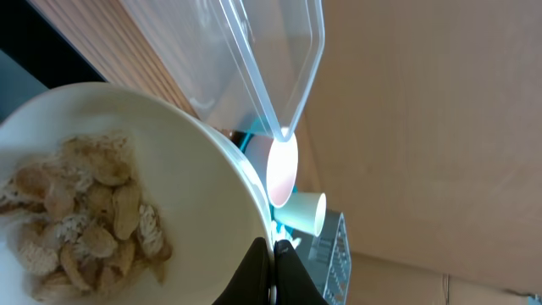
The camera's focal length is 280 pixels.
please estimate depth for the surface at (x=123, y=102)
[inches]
4.0in
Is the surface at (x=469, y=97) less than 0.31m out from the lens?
nope
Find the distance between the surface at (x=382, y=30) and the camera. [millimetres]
426mm
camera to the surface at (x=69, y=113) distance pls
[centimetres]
10.2cm
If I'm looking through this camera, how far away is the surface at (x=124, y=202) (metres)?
0.124m
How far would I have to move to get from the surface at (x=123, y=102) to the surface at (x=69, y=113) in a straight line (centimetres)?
2.1cm
